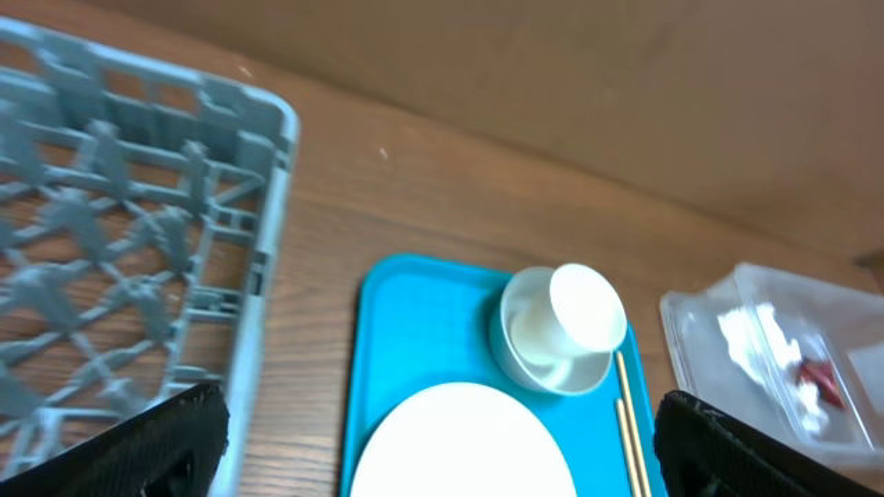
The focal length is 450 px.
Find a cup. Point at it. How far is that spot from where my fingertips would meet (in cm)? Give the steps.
Where the fingertips would meet: at (438, 408), depth ≈ 9.5 cm
Cup: at (569, 325), depth ≈ 36.0 cm
Forward = object depth - fingertip depth = 36.0 - 9.5 = 26.5 cm
Right of the fingertips ≈ 10.3 cm
Down from the fingertips ≈ 2.7 cm
Total distance = √(forward² + right² + down²) = √(26.5² + 10.3² + 2.7²) = 28.6 cm
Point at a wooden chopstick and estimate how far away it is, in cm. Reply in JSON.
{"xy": [622, 366], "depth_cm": 47.3}
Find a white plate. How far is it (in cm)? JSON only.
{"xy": [462, 442], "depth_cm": 36.3}
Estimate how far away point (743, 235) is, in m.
0.721
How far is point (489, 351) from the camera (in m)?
0.423
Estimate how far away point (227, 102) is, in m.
0.338
